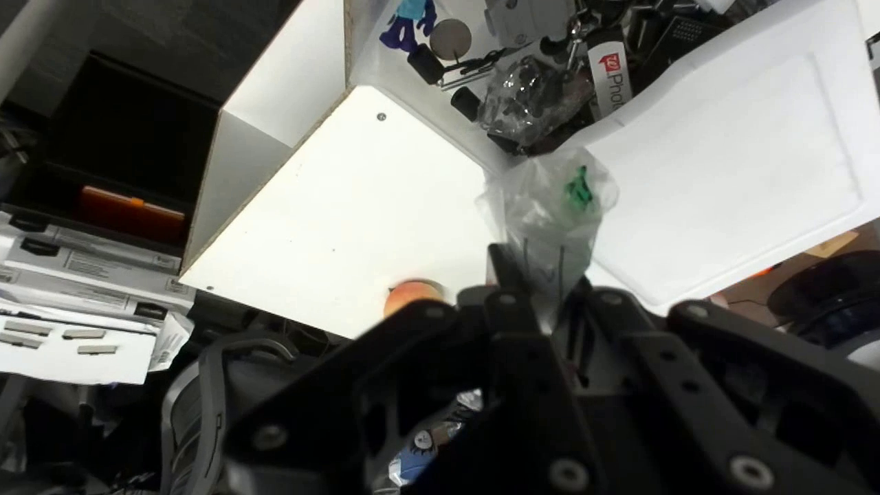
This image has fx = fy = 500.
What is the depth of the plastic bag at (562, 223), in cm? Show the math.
True size ~ 3.7 cm
Edge pixels: (514, 252), (618, 191)
Apparent size = sqrt((618 - 514)**2 + (252 - 191)**2) = 121 px
Depth = focal length * true size / apparent size = 500 * 3.7 / 121 = 15.3 cm
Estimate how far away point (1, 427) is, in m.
0.97
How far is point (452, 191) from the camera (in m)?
0.49
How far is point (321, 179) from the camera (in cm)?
46.5
